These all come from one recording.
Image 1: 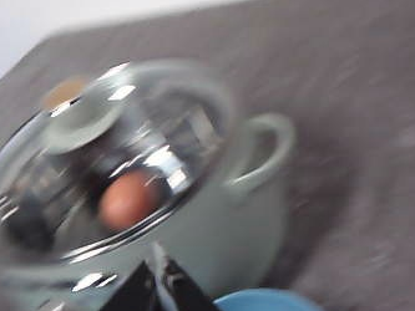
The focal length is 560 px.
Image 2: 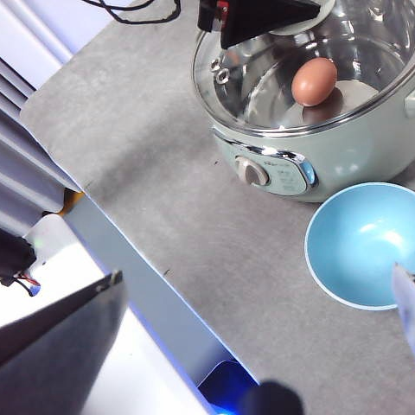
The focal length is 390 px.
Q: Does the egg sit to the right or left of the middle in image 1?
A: left
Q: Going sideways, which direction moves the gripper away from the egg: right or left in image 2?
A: left
